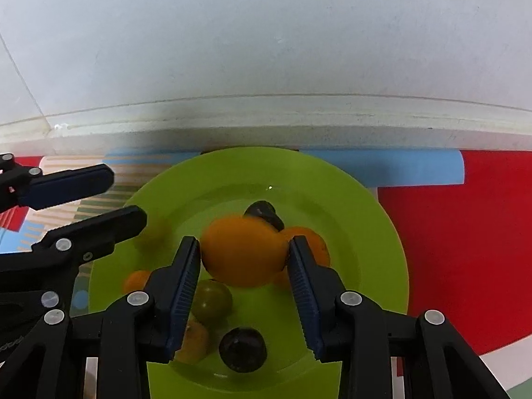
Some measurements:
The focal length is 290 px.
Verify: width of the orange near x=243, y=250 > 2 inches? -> no
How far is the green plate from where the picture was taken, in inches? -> It's 4.9 inches away.
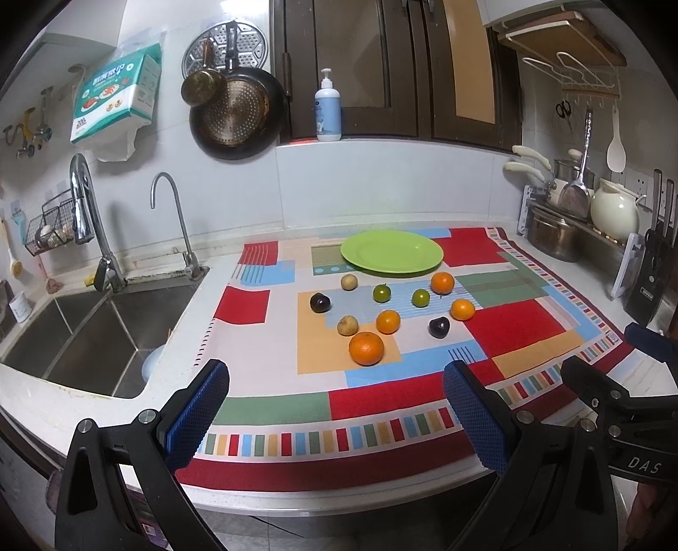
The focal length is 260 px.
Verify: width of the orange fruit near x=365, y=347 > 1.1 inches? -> yes
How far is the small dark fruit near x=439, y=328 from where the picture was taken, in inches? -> It's 12.7 inches away.
